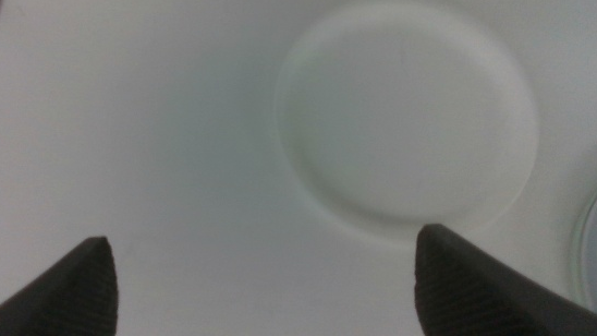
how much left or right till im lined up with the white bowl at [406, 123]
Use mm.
Right by 109 mm.
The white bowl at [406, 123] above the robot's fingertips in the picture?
Yes.
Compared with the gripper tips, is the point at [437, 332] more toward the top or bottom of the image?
Bottom.
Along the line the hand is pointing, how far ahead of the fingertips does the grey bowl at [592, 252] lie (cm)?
Around 18.9 cm.
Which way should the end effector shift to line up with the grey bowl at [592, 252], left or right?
Right.
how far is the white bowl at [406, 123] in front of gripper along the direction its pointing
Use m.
Around 0.242 m.
